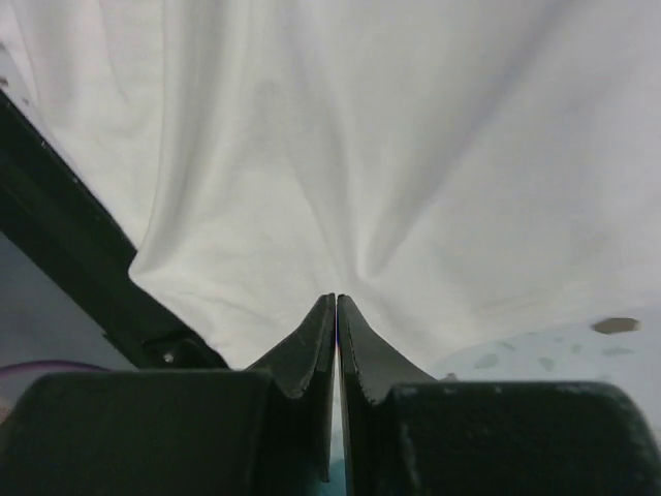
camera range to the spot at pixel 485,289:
0.221 metres.
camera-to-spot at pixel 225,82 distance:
0.188 metres.
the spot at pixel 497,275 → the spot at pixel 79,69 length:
0.241 metres.
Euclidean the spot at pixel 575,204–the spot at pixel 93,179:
0.268 metres.
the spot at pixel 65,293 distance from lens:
0.341 metres.
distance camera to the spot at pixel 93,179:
0.249 metres.
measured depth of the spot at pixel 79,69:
0.205 metres.
